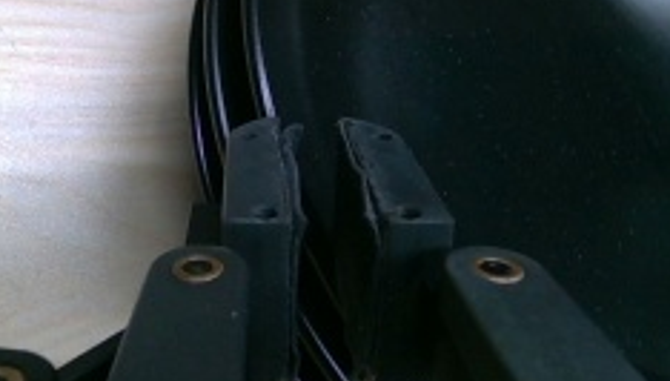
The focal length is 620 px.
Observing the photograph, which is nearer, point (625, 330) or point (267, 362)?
point (267, 362)

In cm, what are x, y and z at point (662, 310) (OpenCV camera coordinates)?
(10.0, 3.7, 20.8)

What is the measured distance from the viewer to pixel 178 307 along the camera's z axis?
6.5cm

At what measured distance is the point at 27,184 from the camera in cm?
13.0

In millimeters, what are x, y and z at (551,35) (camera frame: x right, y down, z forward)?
(75, -55, 226)

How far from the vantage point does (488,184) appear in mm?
190

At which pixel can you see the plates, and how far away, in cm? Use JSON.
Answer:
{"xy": [511, 87], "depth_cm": 20.9}

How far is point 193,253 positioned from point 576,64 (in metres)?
0.19

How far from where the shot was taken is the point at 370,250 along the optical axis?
0.08m

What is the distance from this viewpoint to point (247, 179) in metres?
0.09

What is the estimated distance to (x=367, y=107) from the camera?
17.1 cm

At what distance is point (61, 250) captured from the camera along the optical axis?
0.425 feet

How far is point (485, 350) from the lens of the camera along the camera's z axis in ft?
0.21

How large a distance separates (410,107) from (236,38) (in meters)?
0.07

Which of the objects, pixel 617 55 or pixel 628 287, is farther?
pixel 617 55

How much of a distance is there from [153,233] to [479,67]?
119mm

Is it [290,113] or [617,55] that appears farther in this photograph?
[617,55]

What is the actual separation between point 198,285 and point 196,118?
5.3 centimetres
